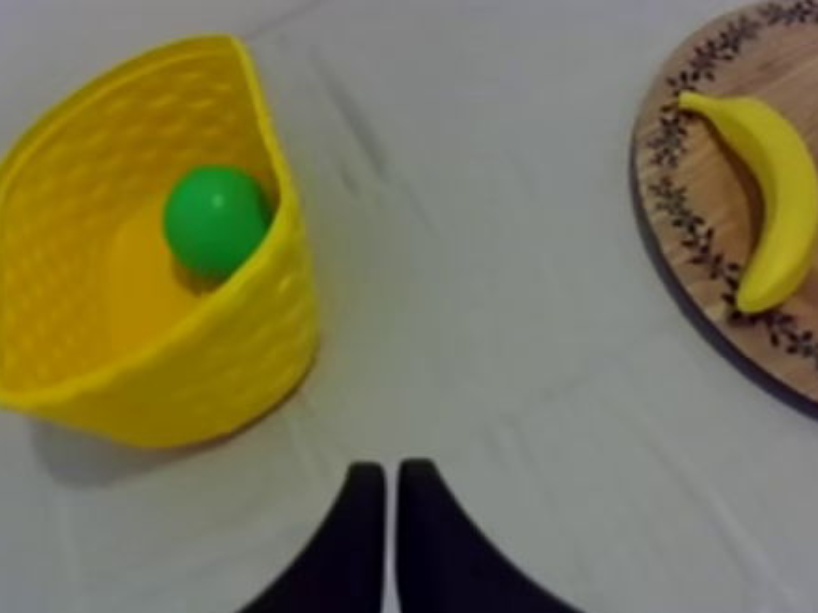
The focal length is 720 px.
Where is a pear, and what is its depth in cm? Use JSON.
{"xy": [215, 220], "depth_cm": 40.4}
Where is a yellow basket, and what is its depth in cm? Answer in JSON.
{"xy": [155, 354], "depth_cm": 31.3}
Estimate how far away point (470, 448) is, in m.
0.375
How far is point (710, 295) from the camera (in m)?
0.353
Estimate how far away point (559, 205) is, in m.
0.420
